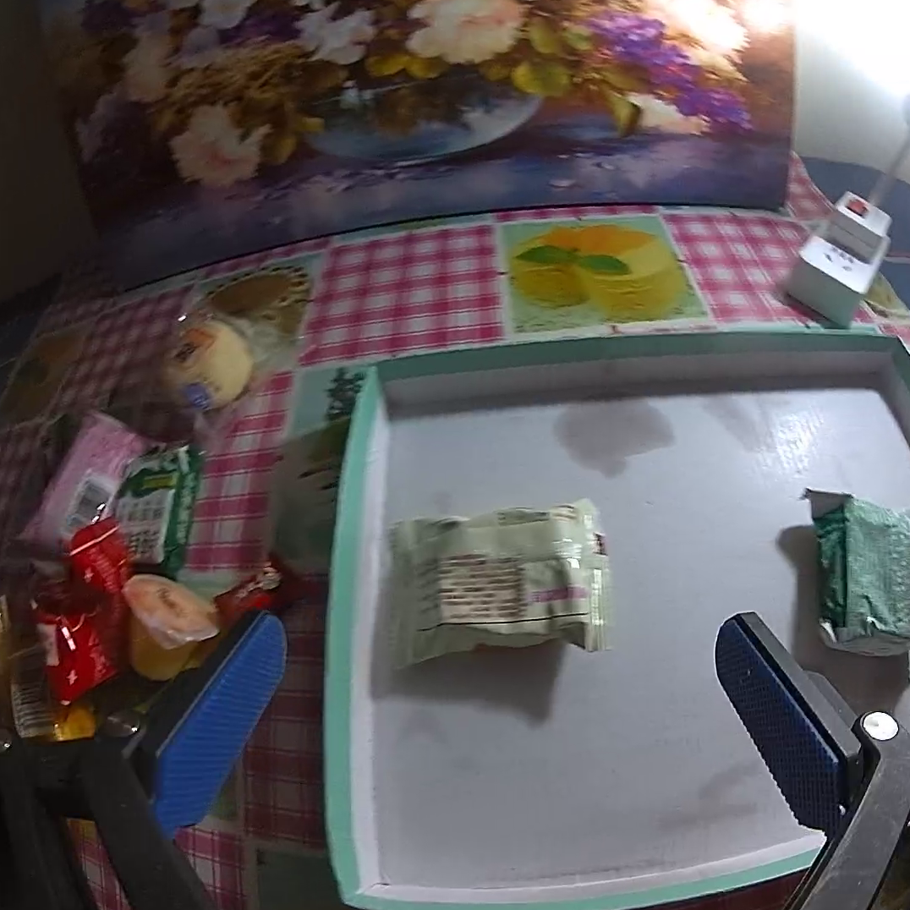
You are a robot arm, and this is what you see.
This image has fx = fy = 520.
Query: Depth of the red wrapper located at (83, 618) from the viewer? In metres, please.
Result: The camera is 0.165 metres from the red wrapper located at (83, 618).
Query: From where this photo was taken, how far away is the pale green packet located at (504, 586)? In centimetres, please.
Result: 18.8 centimetres, roughly.
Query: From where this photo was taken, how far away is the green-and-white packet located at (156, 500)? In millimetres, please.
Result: I'd estimate 222 millimetres.
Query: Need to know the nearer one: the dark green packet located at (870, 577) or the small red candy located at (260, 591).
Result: Closer: the dark green packet
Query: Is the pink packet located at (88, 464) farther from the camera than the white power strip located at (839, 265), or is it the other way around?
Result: Farther: the white power strip
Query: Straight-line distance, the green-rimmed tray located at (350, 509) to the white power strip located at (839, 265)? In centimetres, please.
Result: ~31.3 centimetres
